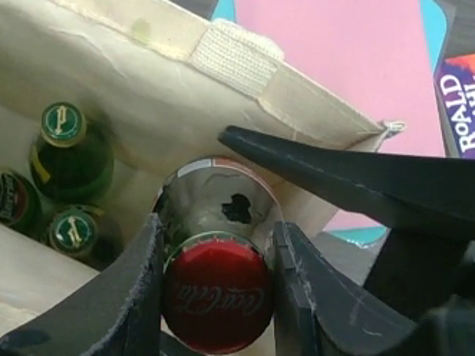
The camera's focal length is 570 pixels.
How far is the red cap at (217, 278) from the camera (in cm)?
12.9
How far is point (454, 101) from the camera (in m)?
0.627
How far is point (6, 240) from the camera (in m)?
0.292
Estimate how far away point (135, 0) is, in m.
0.268
